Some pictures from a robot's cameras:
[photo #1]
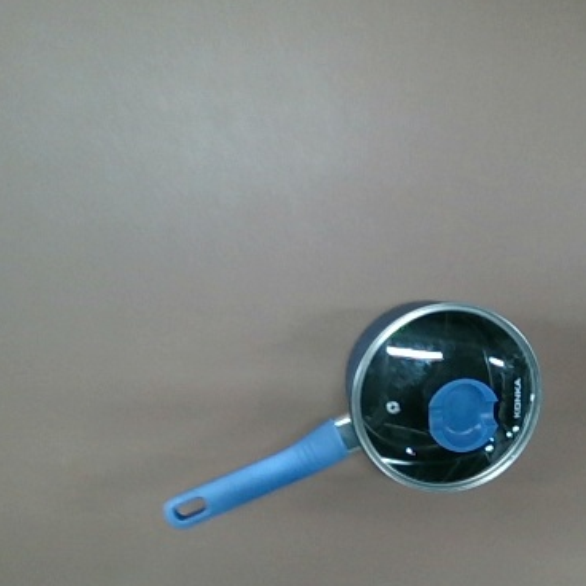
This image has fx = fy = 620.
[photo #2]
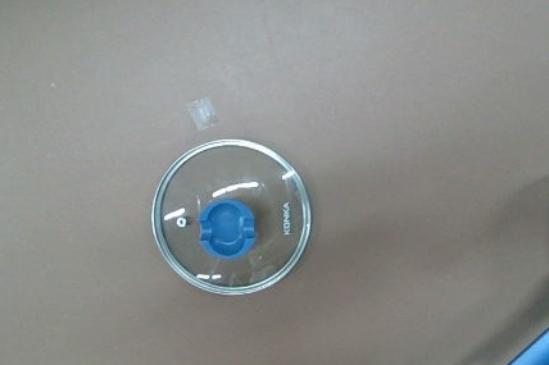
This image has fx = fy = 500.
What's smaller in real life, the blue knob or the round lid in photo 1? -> the blue knob
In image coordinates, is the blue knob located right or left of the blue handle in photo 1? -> right
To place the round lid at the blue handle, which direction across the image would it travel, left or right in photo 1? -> left
